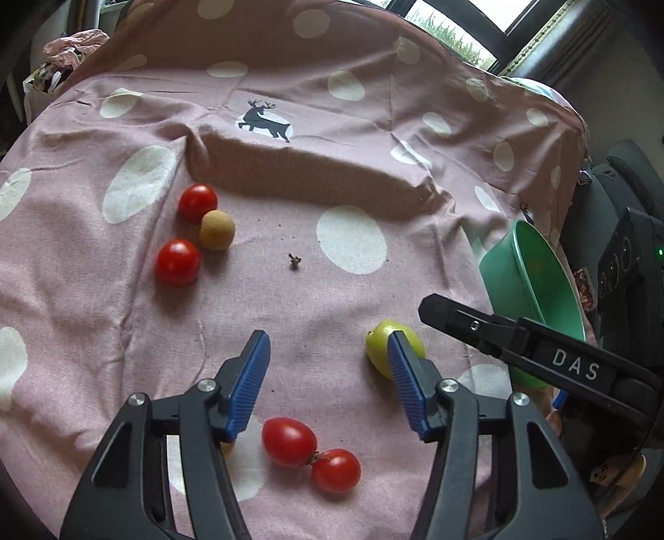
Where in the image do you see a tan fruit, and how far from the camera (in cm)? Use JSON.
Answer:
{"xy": [217, 235], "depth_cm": 15.0}

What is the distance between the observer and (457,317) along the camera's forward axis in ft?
0.381

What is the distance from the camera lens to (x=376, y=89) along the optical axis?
354 mm

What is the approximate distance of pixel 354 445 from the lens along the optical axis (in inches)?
5.30

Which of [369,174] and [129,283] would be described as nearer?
[129,283]

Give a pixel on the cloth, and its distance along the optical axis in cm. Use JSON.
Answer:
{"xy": [353, 145], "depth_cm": 29.0}

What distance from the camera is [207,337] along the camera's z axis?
13.5 cm

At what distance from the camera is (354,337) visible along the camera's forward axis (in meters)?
0.174

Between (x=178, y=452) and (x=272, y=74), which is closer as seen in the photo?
(x=178, y=452)

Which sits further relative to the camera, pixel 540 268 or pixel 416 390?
pixel 540 268

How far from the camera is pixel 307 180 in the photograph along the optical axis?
0.212 m

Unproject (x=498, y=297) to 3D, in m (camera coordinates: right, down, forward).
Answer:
(0.154, 0.024, 0.200)

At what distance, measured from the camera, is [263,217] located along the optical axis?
0.630 feet

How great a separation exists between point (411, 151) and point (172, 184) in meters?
0.287

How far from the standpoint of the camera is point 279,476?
0.109m

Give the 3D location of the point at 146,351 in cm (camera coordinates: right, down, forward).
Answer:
(-10.1, 4.3, 10.6)

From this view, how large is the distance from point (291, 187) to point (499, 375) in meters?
0.242

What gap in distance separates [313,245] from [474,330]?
0.438 feet

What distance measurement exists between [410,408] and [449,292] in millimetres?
164
